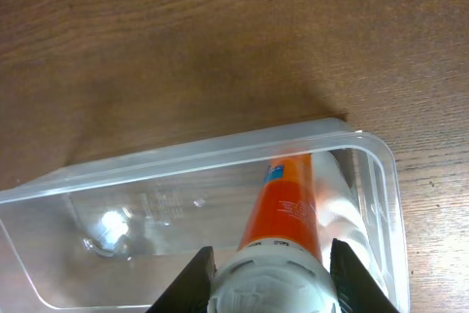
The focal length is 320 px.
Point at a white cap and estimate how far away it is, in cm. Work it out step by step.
Location: (272, 286)
Opposite edges: (212, 284), (333, 284)
Apparent size = 333 - 212 = 121 px
True size ≈ 3.0 cm
Depth = focal length × true size / apparent size = 320 × 3.0 / 121 = 7.9 cm
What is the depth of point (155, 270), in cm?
33.7
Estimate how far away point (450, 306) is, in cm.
29.8
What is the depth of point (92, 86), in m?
0.283
